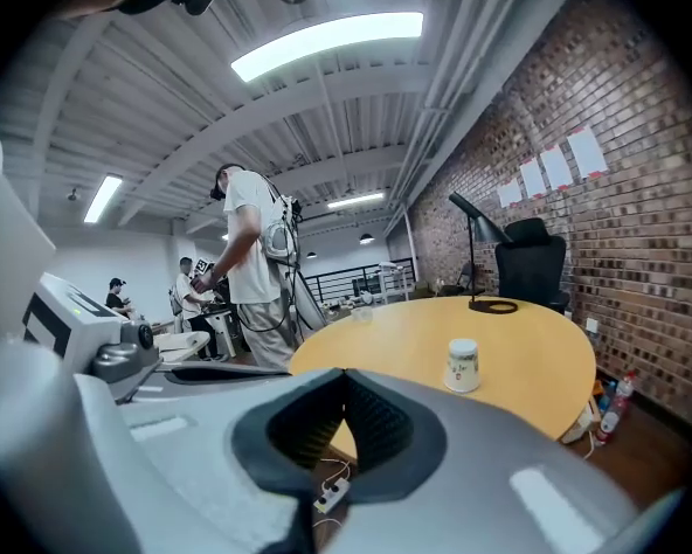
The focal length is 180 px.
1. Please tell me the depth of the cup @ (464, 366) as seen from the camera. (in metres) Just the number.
0.27
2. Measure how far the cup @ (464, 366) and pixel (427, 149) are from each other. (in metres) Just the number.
3.10
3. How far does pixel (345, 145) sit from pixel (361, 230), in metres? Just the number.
2.54
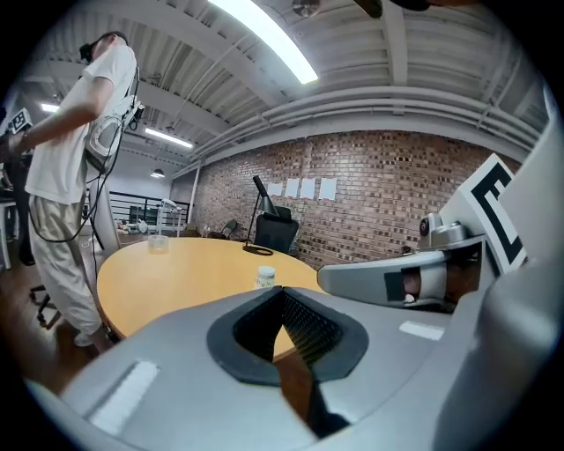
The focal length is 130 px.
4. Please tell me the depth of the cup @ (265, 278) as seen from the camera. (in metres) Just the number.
0.39
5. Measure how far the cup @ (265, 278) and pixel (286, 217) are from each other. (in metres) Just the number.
1.17
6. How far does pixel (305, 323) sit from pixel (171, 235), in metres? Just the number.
4.36
